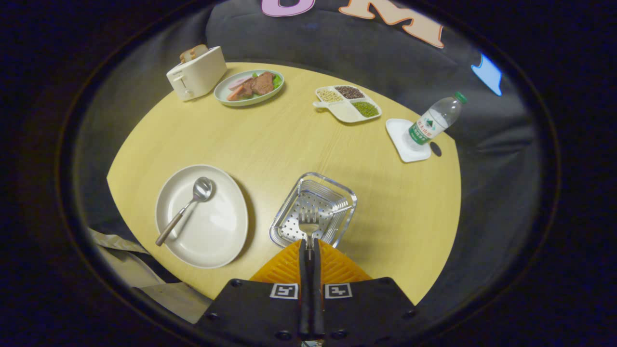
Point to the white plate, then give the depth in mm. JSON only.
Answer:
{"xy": [217, 241], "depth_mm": 228}

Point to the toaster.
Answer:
[196,73]

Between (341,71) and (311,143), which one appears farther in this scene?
(341,71)

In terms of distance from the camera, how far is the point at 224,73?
41.4 cm

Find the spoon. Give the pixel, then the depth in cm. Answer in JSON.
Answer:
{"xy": [185, 208], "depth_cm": 23.2}

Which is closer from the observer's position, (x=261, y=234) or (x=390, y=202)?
(x=261, y=234)

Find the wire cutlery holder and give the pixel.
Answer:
(312, 204)

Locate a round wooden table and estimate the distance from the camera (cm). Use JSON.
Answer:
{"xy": [270, 140], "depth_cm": 32.2}

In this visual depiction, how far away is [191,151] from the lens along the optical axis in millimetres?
294

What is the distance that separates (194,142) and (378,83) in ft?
2.029

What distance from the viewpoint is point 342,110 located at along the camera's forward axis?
13.88 inches

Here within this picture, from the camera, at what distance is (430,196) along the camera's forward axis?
30.9 centimetres

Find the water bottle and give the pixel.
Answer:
(435, 120)

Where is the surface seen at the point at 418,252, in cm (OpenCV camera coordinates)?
(24.6, 19.2, 26.1)

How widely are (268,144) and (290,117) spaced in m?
0.097

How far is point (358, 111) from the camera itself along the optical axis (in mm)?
358

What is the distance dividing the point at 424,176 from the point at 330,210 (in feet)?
0.882

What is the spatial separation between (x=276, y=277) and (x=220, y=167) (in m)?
0.287

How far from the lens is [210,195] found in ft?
0.840

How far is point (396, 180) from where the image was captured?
0.316m

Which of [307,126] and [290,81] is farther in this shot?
[290,81]

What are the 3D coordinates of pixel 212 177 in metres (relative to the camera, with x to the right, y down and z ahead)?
(-0.189, -0.005, 0.262)

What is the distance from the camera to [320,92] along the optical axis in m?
0.373
